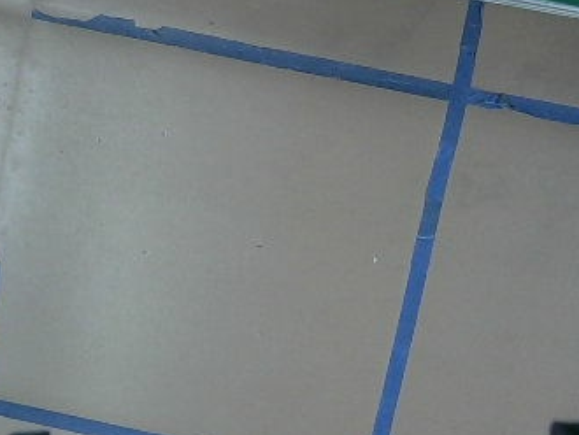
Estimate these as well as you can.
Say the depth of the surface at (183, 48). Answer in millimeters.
461mm.
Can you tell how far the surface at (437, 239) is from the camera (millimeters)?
482mm.
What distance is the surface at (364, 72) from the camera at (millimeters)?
465mm.
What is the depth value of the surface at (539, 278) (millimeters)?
487mm.
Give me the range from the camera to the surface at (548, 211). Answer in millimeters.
480mm.
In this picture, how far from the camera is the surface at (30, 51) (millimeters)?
460mm.
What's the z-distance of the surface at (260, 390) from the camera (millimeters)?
496mm.
